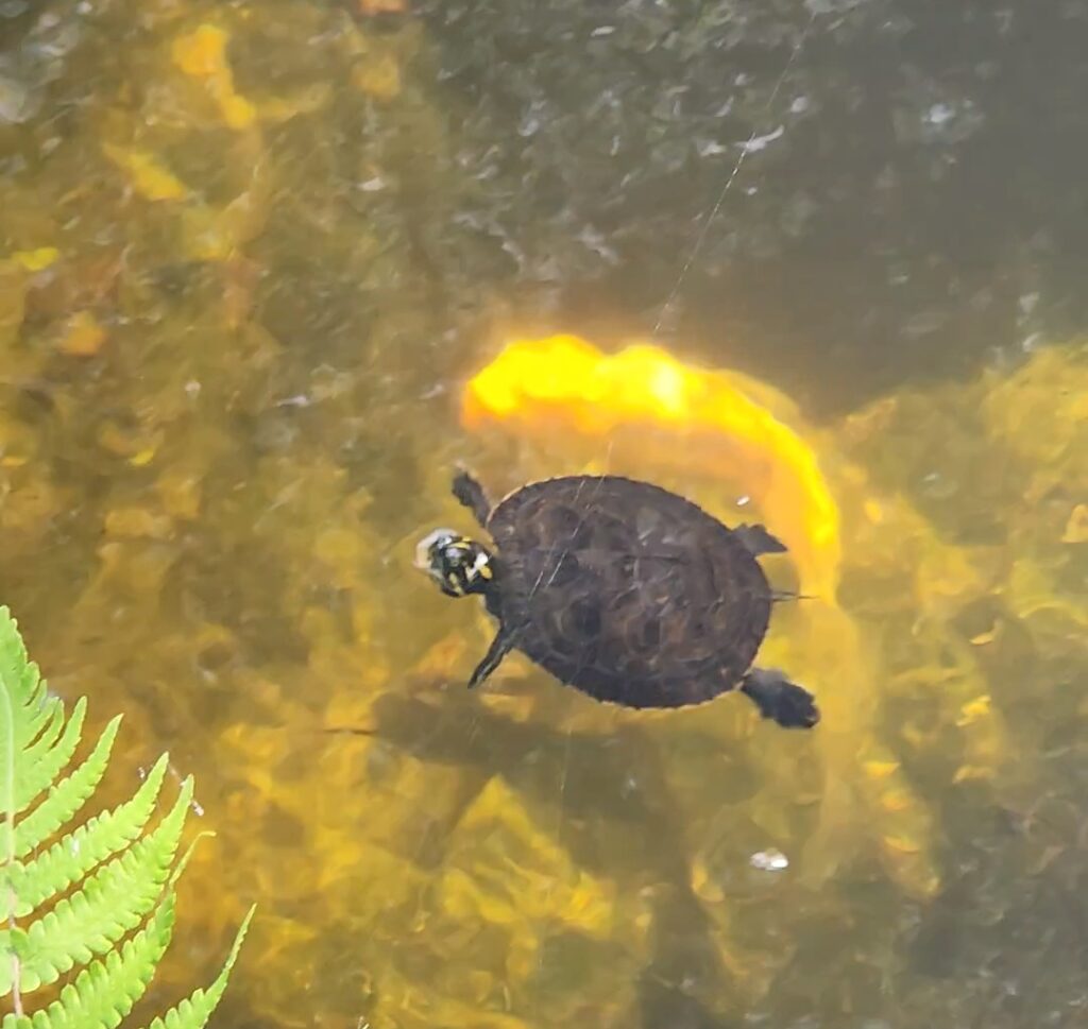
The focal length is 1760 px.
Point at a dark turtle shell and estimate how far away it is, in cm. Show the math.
Location: (627, 590)
Opposite edges: (488, 524), (755, 652)
Size in the image = √((755 - 488)² + (652 - 524)²) = 296 px
True size ≈ 14.5 cm
Depth = focal length · true size / size in the image = 1760 · 14.5 / 296 = 86.2 cm
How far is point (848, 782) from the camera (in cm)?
87.2
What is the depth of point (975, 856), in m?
0.86
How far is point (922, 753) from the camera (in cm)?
87.2
